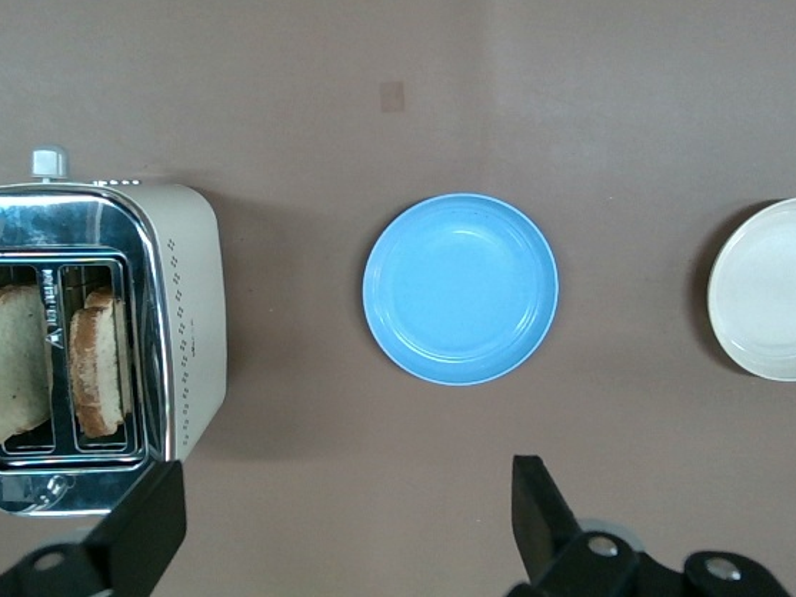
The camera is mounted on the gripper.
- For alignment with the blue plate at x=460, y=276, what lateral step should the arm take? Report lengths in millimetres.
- Right: 85 millimetres
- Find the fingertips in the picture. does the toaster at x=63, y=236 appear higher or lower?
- Higher
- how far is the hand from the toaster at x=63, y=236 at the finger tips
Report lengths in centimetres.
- 31.4 centimetres
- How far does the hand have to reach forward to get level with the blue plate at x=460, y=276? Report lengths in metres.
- 0.414 metres
